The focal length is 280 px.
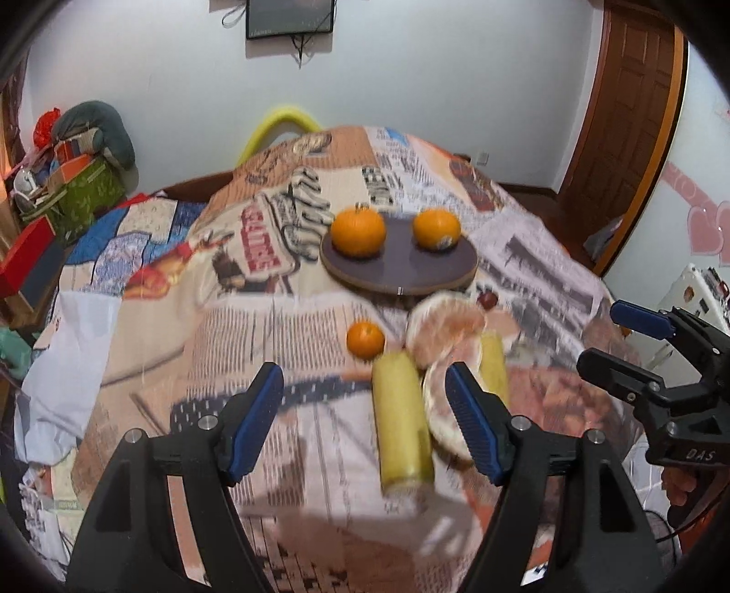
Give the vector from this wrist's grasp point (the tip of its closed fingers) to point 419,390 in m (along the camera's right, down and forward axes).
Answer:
(0.041, 0.038, 0.071)

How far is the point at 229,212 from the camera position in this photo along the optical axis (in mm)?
477

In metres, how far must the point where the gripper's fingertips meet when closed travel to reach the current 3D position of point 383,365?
0.087

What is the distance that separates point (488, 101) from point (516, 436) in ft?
6.264

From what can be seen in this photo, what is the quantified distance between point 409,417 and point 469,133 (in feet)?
5.987

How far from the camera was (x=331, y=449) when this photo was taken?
180 mm

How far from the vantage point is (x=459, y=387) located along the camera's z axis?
0.094 m

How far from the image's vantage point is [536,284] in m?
0.325

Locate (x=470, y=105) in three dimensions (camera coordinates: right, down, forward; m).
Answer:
(0.629, -1.142, 1.332)

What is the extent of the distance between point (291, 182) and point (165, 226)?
0.528m

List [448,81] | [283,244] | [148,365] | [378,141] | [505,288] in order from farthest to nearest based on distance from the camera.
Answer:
[448,81], [378,141], [283,244], [505,288], [148,365]

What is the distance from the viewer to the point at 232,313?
256mm

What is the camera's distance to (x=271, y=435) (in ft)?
0.592

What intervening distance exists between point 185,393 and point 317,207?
34.4 cm

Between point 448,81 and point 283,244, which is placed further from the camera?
point 448,81

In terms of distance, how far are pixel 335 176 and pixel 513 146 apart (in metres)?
1.770

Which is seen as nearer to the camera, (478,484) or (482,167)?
(478,484)

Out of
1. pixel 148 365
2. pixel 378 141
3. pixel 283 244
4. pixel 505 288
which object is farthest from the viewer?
pixel 378 141

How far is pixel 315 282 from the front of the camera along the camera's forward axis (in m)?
0.301

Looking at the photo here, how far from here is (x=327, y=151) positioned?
0.551 metres

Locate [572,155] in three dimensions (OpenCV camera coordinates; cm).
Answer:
(165.2, -110.8, 158.3)

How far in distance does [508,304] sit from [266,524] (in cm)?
32.0

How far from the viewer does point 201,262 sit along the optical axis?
1.003ft

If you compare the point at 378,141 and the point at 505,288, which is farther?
the point at 378,141

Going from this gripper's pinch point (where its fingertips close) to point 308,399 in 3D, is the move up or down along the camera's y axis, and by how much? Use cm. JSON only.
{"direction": "down", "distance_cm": 4.8}

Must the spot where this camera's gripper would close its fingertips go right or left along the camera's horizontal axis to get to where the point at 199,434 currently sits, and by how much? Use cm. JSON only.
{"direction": "left", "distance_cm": 4.8}

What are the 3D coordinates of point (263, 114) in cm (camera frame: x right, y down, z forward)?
(-51.7, -91.1, 113.9)
